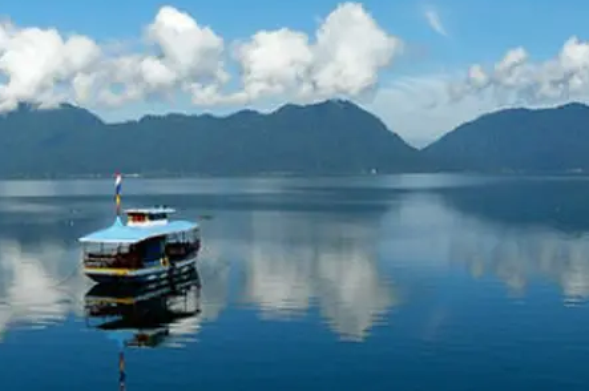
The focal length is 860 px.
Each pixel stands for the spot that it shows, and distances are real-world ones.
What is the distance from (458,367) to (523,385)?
15.8ft

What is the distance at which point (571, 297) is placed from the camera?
72.1 meters

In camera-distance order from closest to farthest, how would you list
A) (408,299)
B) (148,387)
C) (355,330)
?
(148,387), (355,330), (408,299)

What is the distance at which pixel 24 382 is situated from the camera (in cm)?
4631

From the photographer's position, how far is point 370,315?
211 ft

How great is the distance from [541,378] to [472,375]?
11.9 feet

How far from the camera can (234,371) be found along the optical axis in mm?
47902

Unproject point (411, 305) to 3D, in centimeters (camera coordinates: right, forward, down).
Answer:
(944, 6905, 887)

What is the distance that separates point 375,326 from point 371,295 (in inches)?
538

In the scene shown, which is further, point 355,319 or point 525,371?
point 355,319

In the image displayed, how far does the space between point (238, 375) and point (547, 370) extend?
674 inches

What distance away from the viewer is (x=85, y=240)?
7688cm

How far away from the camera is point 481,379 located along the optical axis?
45.7 metres

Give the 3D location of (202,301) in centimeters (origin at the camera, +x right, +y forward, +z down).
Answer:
(-786, 7337, 908)

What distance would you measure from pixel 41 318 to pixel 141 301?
10.6 meters

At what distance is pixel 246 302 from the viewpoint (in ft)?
234

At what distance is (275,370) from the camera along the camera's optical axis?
48089 millimetres

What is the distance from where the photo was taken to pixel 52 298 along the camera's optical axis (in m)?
74.3

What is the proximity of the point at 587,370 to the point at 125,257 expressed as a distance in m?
44.6

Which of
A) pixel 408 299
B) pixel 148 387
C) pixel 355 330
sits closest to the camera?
pixel 148 387

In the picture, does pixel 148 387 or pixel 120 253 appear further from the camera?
pixel 120 253

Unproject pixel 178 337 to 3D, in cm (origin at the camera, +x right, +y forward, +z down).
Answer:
(-790, 5838, 968)

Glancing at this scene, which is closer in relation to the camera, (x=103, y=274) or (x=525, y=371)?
(x=525, y=371)
